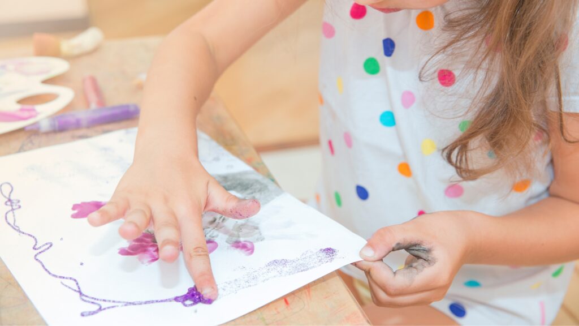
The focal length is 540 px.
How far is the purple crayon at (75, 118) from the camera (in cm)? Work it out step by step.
Edges: (26, 127), (139, 110)
Real span ≈ 13.8 cm
Span in pixels = √((139 - 26)² + (127 - 110)²) = 114 px
Depth = focal length · real span / span in pixels = 540 · 13.8 / 114 = 65.4 cm
